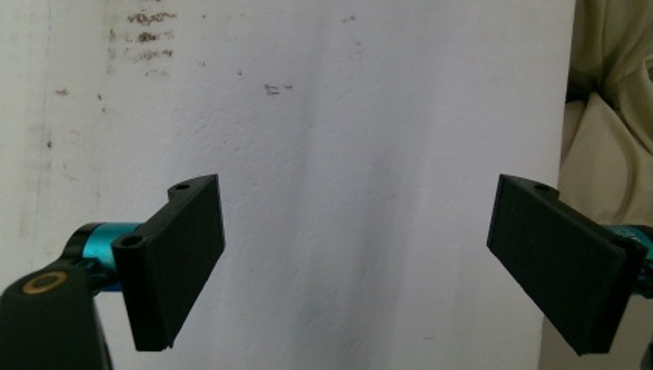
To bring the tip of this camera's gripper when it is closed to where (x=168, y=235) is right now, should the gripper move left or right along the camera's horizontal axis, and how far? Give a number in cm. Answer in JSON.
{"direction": "left", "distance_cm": 4.4}

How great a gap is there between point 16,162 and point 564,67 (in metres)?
0.322

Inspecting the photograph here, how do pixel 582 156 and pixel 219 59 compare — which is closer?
pixel 219 59

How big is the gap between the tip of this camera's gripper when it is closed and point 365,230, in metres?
0.079

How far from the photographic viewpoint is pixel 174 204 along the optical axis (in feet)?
0.269

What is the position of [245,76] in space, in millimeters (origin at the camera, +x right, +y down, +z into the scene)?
(-47, -63, 192)

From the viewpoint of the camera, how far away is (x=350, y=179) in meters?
0.189

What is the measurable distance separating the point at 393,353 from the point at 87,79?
24.0cm

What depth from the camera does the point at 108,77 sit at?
0.196 metres

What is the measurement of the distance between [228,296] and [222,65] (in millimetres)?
134

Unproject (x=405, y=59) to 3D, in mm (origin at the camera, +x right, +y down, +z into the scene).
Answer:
(44, -71, 187)

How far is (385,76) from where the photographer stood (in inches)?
7.39

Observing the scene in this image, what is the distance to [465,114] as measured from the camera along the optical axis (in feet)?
0.609

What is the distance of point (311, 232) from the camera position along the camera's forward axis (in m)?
0.190

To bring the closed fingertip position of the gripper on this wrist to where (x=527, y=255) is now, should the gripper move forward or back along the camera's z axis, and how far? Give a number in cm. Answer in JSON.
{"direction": "back", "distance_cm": 2.5}

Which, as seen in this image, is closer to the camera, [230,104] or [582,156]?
[230,104]

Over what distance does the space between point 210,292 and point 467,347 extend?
0.491 ft

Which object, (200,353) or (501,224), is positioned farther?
(200,353)

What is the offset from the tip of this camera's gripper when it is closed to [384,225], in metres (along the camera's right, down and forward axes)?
(0.023, 0.015, 0.075)

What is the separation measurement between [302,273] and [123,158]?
12.5 cm

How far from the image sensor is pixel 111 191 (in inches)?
7.73

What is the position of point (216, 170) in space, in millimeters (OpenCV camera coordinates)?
(-64, -9, 193)

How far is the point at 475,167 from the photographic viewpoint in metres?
0.186

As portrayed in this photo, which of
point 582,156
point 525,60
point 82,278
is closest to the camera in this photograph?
point 82,278

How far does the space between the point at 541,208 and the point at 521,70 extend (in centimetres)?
13.4

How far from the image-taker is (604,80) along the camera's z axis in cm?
34.1

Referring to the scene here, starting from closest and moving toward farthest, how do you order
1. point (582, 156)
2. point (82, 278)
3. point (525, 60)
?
point (82, 278)
point (525, 60)
point (582, 156)
